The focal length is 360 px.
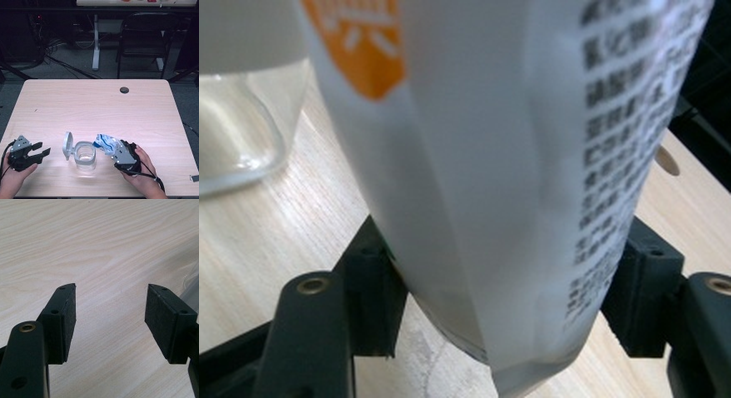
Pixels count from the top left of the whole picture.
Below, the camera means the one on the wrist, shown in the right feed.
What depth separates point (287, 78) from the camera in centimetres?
19.7

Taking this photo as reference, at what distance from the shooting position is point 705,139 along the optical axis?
1141 millimetres

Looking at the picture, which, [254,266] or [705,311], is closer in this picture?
[705,311]

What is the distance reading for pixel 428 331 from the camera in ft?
0.53

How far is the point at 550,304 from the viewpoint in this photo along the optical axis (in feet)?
0.22

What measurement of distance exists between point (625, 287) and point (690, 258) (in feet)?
0.96

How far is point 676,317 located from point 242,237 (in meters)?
0.15

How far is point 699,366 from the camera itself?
0.07m

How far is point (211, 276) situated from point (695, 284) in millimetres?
151

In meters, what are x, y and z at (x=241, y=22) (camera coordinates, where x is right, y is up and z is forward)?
(-0.056, 0.044, 0.090)

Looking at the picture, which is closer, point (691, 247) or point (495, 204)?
point (495, 204)

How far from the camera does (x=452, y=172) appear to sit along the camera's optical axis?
0.148ft

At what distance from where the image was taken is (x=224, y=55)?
0.09m

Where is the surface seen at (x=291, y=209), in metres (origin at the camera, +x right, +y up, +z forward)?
(-0.077, -0.005, 0.160)

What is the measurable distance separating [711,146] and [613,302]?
131.4 centimetres

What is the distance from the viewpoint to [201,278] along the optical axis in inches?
5.11

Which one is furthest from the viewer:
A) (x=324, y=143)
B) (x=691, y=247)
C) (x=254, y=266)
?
(x=691, y=247)
